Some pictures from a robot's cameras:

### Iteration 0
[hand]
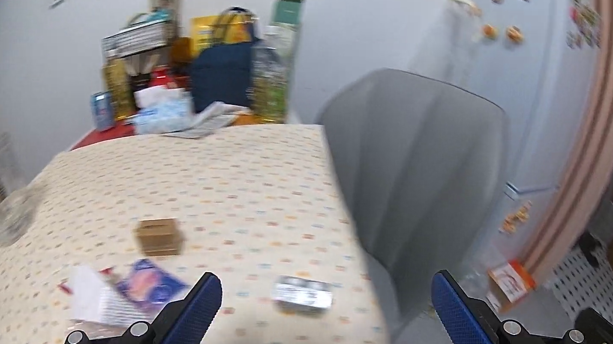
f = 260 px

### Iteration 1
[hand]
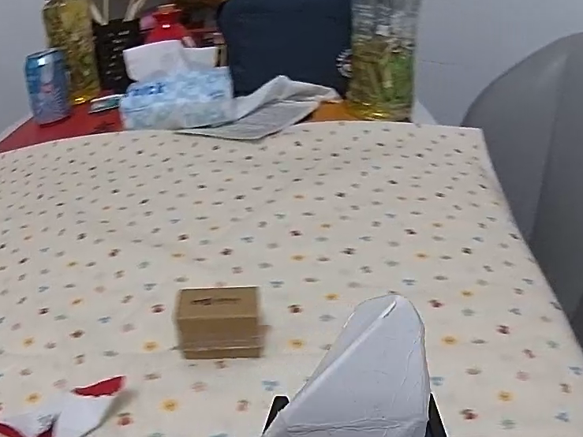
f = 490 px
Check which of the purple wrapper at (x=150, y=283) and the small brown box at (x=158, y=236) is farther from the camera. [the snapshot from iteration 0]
That's the small brown box.
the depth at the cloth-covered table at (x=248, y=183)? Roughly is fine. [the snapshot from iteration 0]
That's 37 centimeters.
